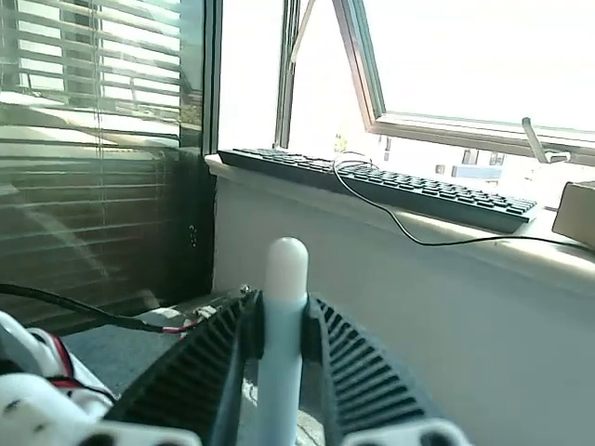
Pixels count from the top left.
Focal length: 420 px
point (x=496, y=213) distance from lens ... 411 mm
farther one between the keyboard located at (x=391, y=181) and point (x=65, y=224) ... Point (x=65, y=224)
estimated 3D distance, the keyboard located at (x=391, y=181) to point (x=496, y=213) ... 129 mm
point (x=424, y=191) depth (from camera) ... 459 mm
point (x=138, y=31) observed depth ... 638 mm
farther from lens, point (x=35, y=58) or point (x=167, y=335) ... Point (x=167, y=335)
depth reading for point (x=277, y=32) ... 788 mm
